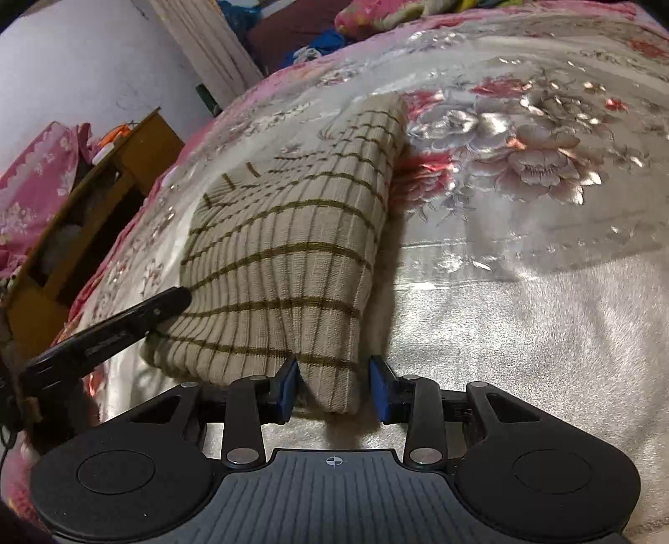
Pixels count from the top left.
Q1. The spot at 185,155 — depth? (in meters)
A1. It's 0.84 m away.

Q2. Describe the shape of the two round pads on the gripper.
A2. They are flat, circular discs.

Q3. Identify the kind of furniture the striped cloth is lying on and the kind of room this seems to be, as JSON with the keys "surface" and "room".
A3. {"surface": "bed", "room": "bedroom"}

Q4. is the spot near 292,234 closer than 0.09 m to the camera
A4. No

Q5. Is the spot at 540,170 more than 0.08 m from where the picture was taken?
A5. Yes

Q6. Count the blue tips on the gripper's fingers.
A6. There are two blue tips.

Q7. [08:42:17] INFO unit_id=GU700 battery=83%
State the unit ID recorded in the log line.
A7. The unit ID is GU700.

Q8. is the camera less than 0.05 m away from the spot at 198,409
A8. No

